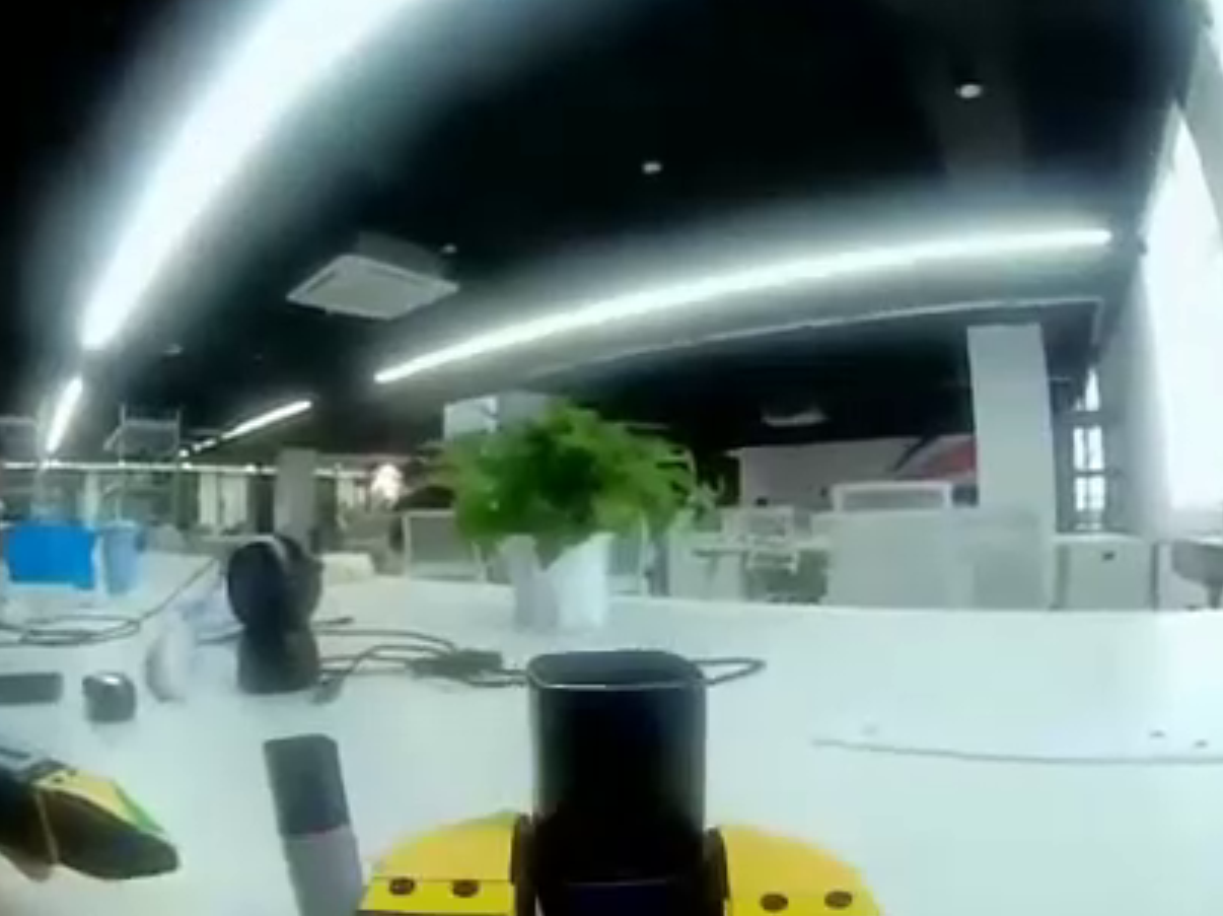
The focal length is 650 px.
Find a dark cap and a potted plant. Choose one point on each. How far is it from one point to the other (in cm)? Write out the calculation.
Dark cap: pixel (302, 768), depth ≈ 16.5 cm
Potted plant: pixel (546, 488), depth ≈ 82.5 cm
Gap across the image ≈ 11.6 cm
Depth gap = 82.5 - 16.5 = 66.0 cm
Straight-line distance = √(gap across the image² + depth gap²) = √(11.6² + 66.0²) = 67.0 cm
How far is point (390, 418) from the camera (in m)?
5.026
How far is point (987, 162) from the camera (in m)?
2.650
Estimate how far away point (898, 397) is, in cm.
494.6
